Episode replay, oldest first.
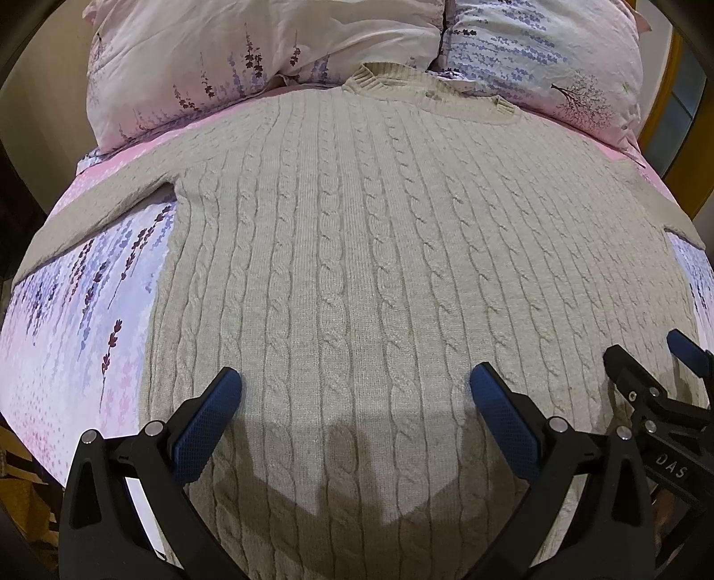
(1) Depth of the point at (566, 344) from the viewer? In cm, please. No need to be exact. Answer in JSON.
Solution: {"result_cm": 11}
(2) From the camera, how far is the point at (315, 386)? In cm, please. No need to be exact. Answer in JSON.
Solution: {"result_cm": 10}
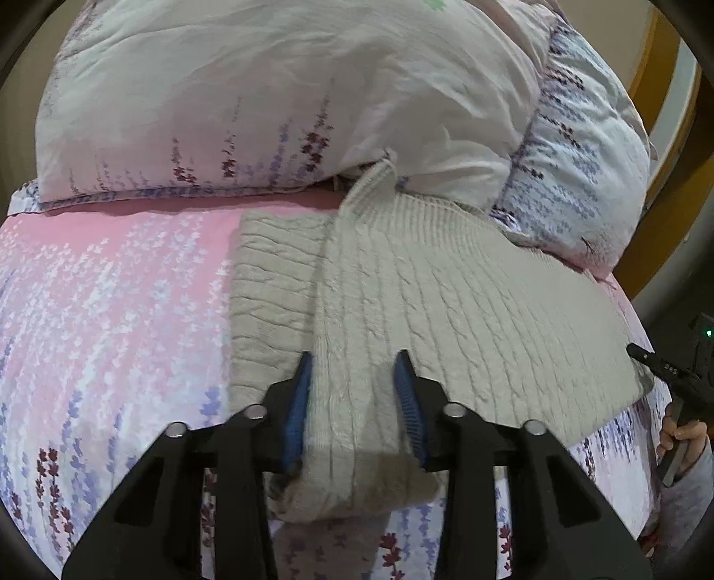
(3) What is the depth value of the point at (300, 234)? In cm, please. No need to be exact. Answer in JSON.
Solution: {"result_cm": 18}
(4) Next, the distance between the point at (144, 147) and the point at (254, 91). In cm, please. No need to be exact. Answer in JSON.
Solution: {"result_cm": 9}
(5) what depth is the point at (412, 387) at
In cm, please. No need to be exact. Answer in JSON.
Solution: {"result_cm": 9}
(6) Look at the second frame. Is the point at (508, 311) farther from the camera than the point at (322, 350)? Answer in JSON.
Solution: {"result": true}
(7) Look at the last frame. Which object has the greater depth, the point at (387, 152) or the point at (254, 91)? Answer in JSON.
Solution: {"result": "point at (387, 152)"}
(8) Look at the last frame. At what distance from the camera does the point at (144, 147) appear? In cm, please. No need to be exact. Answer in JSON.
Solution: {"result_cm": 13}
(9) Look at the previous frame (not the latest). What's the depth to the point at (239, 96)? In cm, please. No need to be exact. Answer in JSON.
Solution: {"result_cm": 26}
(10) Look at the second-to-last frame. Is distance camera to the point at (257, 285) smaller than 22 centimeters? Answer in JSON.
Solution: {"result": true}
